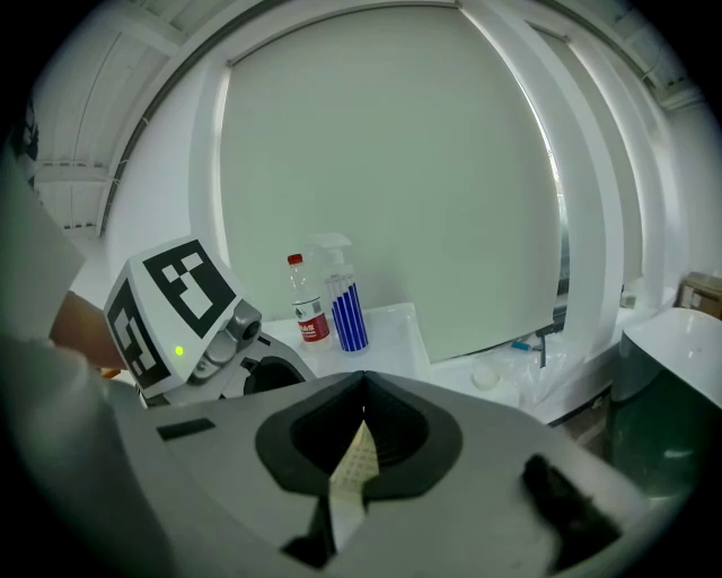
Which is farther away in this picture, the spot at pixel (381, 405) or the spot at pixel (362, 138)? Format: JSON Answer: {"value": "spot at pixel (362, 138)"}
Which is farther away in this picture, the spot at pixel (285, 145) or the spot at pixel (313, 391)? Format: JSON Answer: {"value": "spot at pixel (285, 145)"}
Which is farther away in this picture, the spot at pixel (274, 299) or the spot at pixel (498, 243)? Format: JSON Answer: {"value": "spot at pixel (274, 299)"}
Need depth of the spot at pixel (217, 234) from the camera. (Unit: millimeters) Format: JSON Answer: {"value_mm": 640}
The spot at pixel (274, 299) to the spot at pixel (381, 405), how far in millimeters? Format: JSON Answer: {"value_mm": 729}
